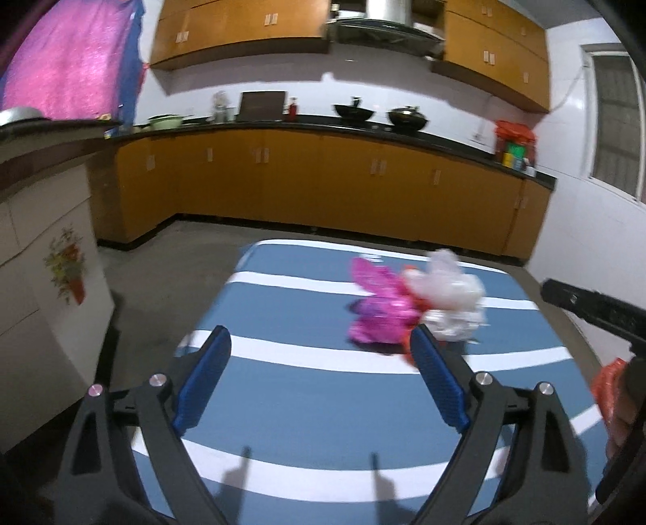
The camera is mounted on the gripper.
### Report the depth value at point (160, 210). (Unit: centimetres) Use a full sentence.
The distance between the lens and point (160, 210) is 151.6 centimetres.

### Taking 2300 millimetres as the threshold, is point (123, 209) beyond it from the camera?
No

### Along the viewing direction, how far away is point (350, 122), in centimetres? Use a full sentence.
The estimated depth of point (350, 122) from the camera is 157.4 centimetres.

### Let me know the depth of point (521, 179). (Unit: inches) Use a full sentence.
Seen from the camera, point (521, 179) lies at a depth of 52.5 inches.

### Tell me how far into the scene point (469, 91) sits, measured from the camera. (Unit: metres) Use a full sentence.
Looking through the camera, point (469, 91) is about 1.502 metres away.

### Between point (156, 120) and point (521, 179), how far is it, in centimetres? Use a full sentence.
The estimated distance from point (156, 120) to point (521, 179) is 301.0 centimetres.

